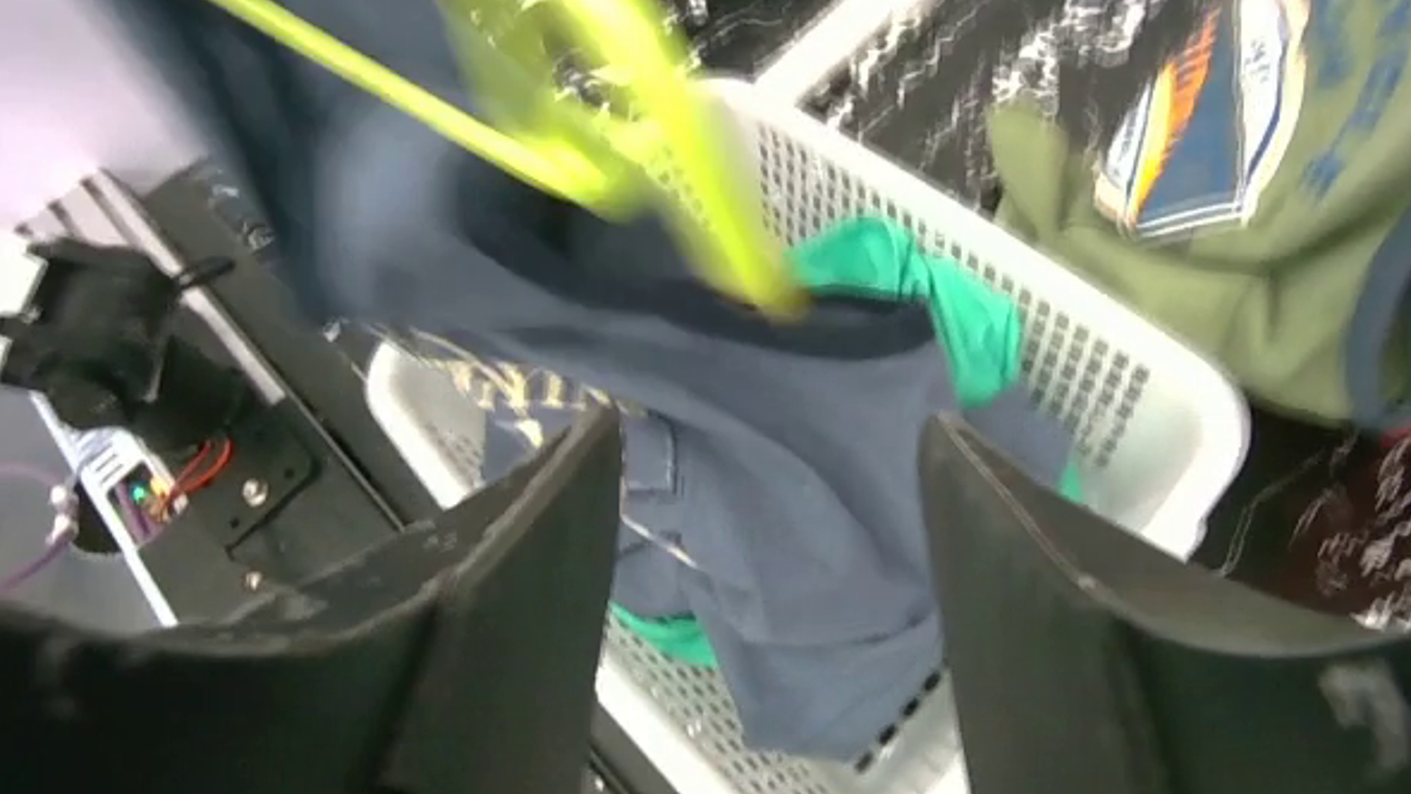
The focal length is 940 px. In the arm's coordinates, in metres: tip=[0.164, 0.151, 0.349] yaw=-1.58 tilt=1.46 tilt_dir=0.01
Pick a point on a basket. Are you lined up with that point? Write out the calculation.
Basket: at (1153, 414)
Spot straight below the gripper: (918, 746)
Offset right in the image ~ 0.119 m
Offset up in the image ~ 0.118 m
Image right, in the arm's axes = (cos(yaw), sin(yaw)) = (cos(-1.58), sin(-1.58)) = (-0.009, -1.000)
Image up, in the arm's axes = (-sin(yaw), cos(yaw)) = (1.000, -0.009)
Move = offset right * image right + offset up * image up = 0.119 * (-0.009, -1.000) + 0.118 * (1.000, -0.009) = (0.117, -0.120) m
Target = tip + move = (0.164, 0.151) + (0.117, -0.120) = (0.281, 0.031) m
Length of the move = sqrt(0.117**2 + (-0.120)**2) = 0.168 m
Lined up (within 0.02 m)? 0.168 >= 0.02, so no
